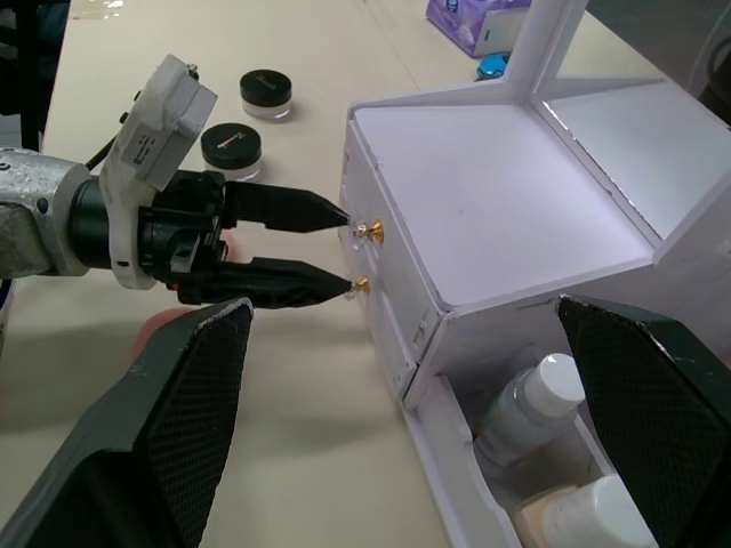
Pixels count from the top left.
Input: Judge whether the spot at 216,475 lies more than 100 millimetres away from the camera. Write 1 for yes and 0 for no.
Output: 0
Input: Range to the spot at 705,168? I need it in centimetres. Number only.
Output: 26.8
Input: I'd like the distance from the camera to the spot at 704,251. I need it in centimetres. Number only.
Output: 21.8
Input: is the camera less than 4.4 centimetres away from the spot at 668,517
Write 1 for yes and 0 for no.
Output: 0
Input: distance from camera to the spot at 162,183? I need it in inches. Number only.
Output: 7.6
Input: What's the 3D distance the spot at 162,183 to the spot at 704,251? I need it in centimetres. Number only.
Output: 25.7
